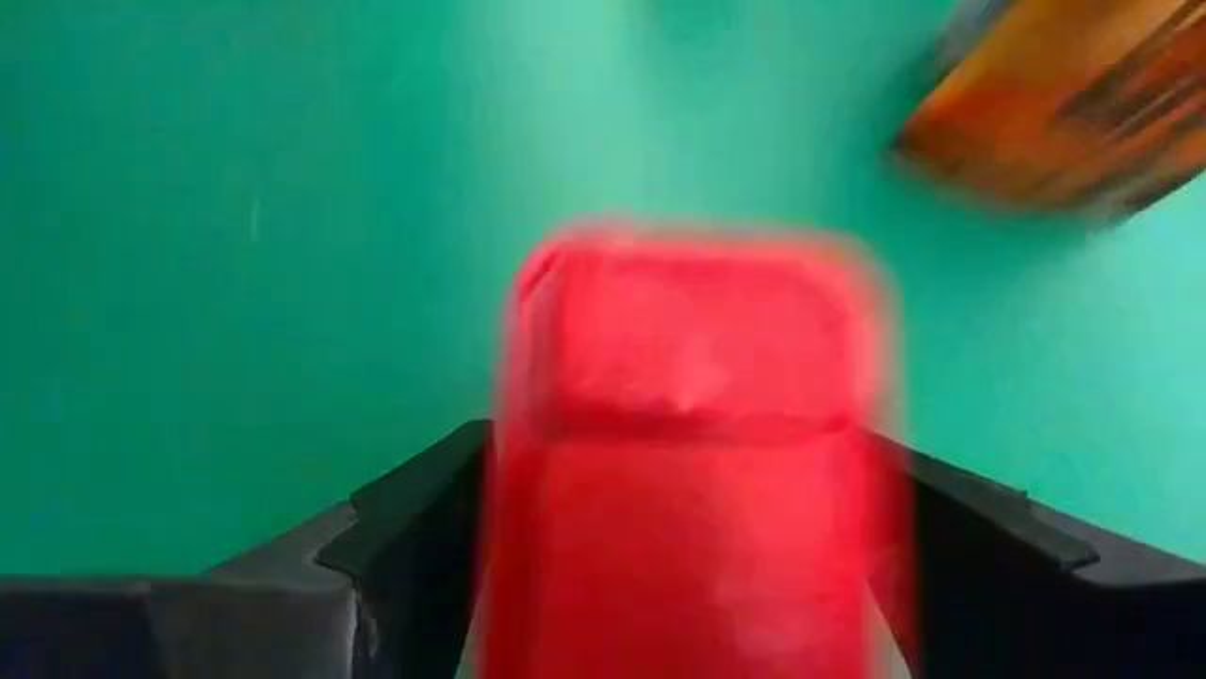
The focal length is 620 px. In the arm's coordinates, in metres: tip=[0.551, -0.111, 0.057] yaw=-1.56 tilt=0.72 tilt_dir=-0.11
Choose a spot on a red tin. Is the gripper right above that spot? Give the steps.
Red tin: at (692, 444)
Where the gripper would land: (668, 447)
Gap right in the image ≈ -0.004 m
Gap up in the image ≈ -0.006 m
Image right, in the arm's axes = (cos(yaw), sin(yaw)) = (cos(-1.56), sin(-1.56)) = (0.011, -1.000)
Image up, in the arm's axes = (-sin(yaw), cos(yaw)) = (1.000, 0.011)
Move = gap right × image right + gap up × image up = -0.004 × (0.011, -1.000) + (-0.006) × (1.000, 0.011) = (-0.006, 0.004) m
Target = tip + move = (0.551, -0.111) + (-0.006, 0.004) = (0.545, -0.107) m
Length of the move = √((-0.006)² + 0.004²) = 0.007 m
Lined up (within 0.02 m)? 0.007 < 0.02, so yes
